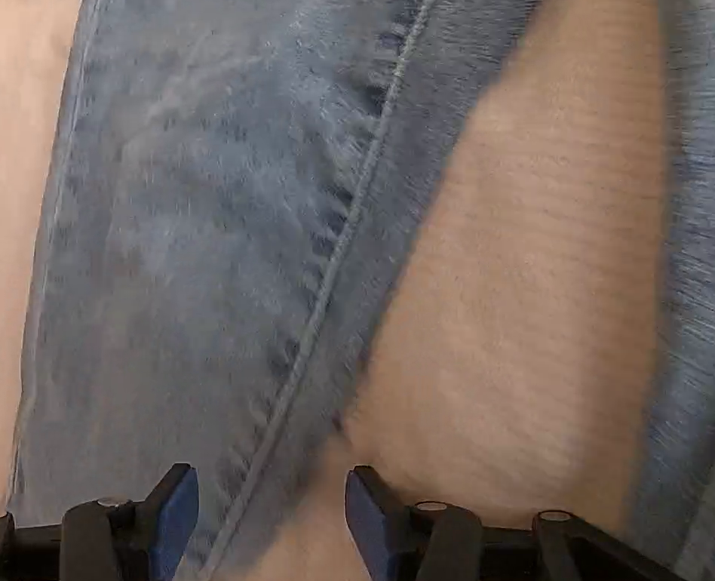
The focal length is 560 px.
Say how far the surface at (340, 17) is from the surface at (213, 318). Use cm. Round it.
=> 9 cm
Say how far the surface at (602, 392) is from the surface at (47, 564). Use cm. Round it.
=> 10 cm
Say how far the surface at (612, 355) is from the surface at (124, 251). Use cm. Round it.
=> 16 cm
